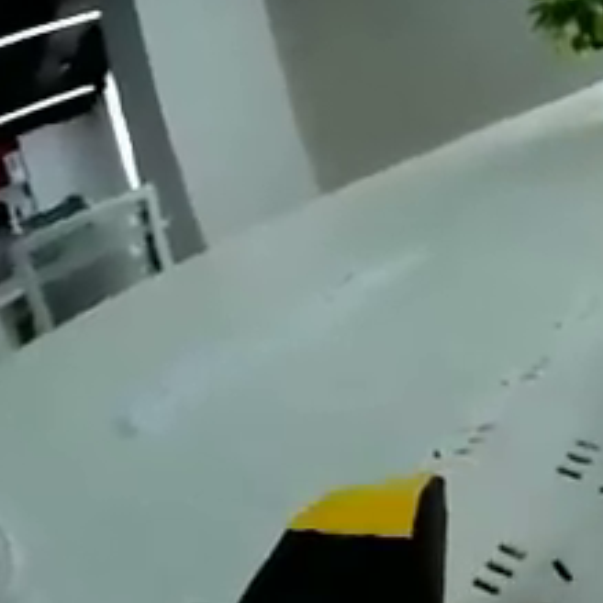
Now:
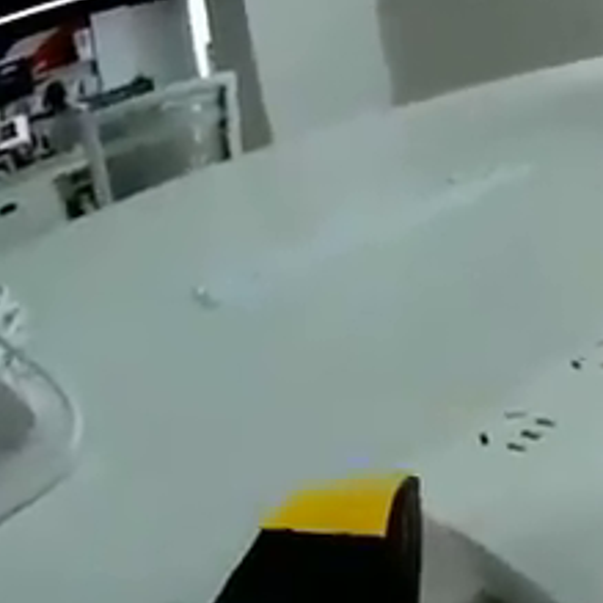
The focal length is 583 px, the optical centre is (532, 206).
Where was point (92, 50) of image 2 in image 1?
[23, 172]
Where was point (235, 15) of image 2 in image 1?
[153, 124]
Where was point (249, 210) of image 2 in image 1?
[166, 329]
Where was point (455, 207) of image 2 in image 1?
[352, 303]
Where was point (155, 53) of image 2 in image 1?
[85, 169]
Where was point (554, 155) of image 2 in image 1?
[451, 233]
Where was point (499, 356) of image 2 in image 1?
[381, 456]
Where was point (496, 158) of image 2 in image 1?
[396, 244]
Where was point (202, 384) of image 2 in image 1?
[120, 510]
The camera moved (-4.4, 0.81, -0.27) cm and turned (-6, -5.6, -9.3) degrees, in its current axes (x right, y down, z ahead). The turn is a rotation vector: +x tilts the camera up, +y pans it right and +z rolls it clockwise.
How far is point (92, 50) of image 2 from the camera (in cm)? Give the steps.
Match in image 1: (23, 172)
Lens distortion: too large to triangulate
Depth by eye: about 411.5 cm
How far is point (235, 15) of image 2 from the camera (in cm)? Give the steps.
Match in image 1: (153, 124)
Lens distortion: too large to triangulate
Depth by eye: about 267.7 cm
